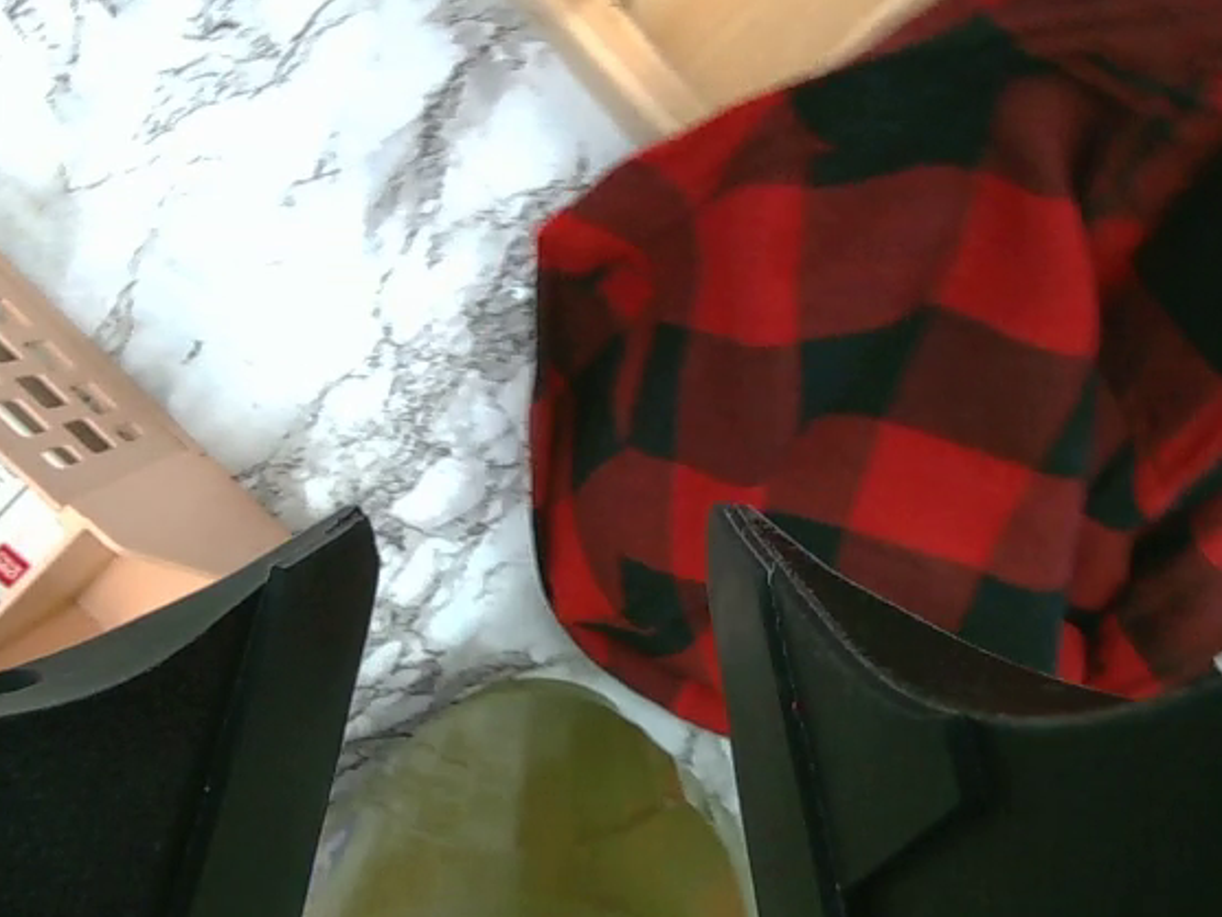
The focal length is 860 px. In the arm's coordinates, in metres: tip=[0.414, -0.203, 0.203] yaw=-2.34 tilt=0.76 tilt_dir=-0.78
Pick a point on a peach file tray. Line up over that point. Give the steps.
Peach file tray: at (25, 453)
Going straight down, the gripper lands at: (550, 430)
Offset right in the picture ≈ -0.154 m
Offset up in the picture ≈ -0.003 m
Picture right, in the arm's axes = (cos(yaw), sin(yaw)) = (cos(-2.34), sin(-2.34)) = (-0.696, -0.718)
Picture up, in the arm's axes = (-sin(yaw), cos(yaw)) = (0.718, -0.696)
Move = offset right * picture right + offset up * picture up = -0.154 * (-0.696, -0.718) + (-0.003) * (0.718, -0.696) = (0.105, 0.113) m
New position = tip + move = (0.414, -0.203) + (0.105, 0.113) = (0.519, -0.090) m
Distance to move = sqrt(0.105^2 + 0.113^2) = 0.154 m
Lined up to begin with (within 0.02 m)? 0.154 >= 0.02, so no
